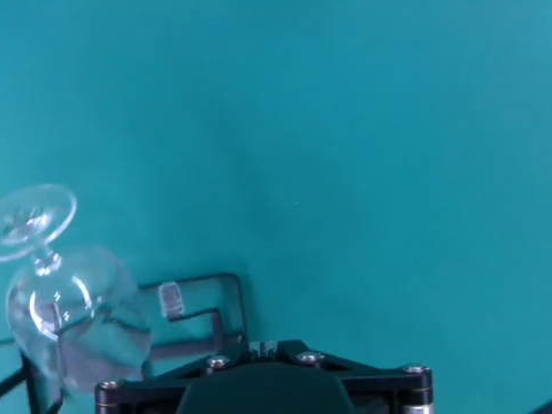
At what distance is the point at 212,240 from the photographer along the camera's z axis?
0.455 meters

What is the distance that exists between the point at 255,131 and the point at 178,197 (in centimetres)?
8.9

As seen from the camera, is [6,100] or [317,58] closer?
[317,58]

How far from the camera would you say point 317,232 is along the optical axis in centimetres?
44.2

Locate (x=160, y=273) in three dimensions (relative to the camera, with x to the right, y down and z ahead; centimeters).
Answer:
(-10.4, 6.0, 46.6)

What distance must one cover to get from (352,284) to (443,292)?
75 mm

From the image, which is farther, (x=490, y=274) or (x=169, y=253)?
(x=169, y=253)

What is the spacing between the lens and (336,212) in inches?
17.21

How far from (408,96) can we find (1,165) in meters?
0.365

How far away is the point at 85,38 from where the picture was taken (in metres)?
0.448

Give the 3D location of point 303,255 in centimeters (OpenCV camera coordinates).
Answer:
(2.3, 4.2, 44.6)

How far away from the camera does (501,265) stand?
42.4 cm

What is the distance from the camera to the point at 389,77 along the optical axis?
1.370ft

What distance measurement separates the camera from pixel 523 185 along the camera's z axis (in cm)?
41.4

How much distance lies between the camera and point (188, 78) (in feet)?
1.444

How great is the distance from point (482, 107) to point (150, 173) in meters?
0.280

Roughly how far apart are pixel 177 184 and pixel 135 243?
0.222 feet

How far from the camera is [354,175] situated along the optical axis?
0.431m

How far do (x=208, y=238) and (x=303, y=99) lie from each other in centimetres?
14.5

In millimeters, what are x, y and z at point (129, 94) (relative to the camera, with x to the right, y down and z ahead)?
(-127, -97, 449)
